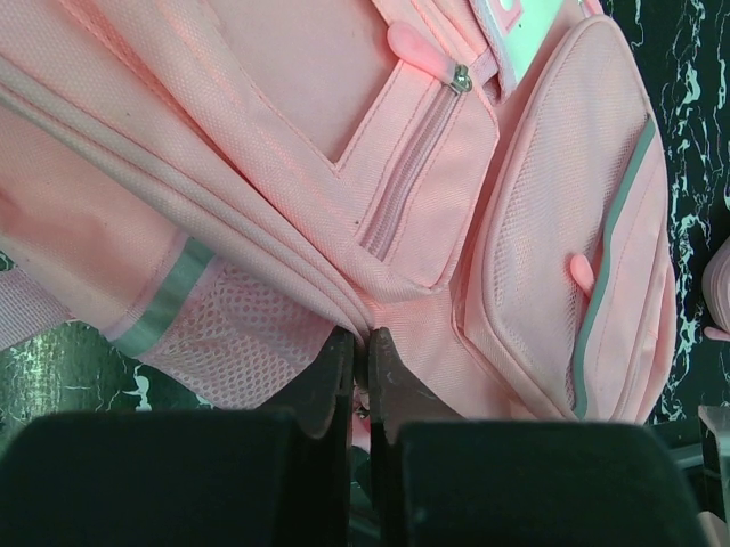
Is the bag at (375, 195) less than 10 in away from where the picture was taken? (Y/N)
Y

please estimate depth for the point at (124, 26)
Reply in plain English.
From the viewpoint of this photo, the point at (124, 26) is 4.2 in away.

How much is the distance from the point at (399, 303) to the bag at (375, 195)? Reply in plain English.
distance from the point at (399, 303) to the bag at (375, 195) is roughly 1.6 in

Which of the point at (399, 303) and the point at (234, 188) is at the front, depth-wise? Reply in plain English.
From the camera's viewpoint, the closer of the point at (399, 303) and the point at (234, 188) is the point at (234, 188).

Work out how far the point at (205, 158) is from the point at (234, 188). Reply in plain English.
The point at (234, 188) lies at a distance from the point at (205, 158) of about 0.4 in.

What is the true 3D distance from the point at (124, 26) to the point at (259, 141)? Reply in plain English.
Taking depth into account, the point at (124, 26) and the point at (259, 141) are 1.6 in apart.

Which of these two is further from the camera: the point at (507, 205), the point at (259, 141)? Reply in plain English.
Checking the point at (507, 205) against the point at (259, 141), the farther from the camera turns out to be the point at (507, 205).

